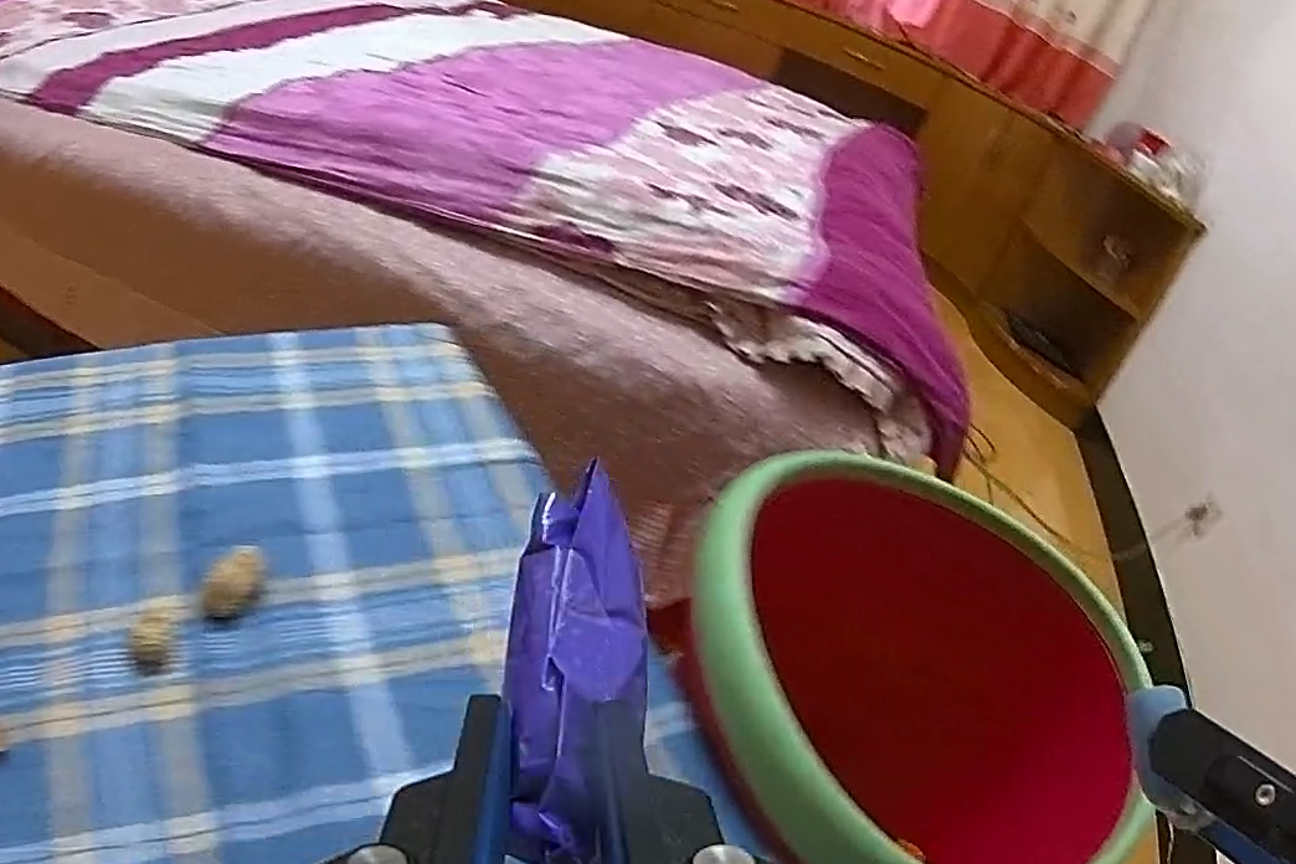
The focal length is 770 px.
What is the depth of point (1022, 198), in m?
2.109
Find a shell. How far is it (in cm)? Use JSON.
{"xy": [235, 585], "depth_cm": 24.7}
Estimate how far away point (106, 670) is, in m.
0.220
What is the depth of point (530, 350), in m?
0.681
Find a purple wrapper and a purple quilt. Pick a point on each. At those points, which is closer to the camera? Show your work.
Purple wrapper: at (580, 602), depth ~ 13.4 cm
Purple quilt: at (572, 170), depth ~ 71.8 cm
Comparison: 13.4 < 71.8
Answer: purple wrapper
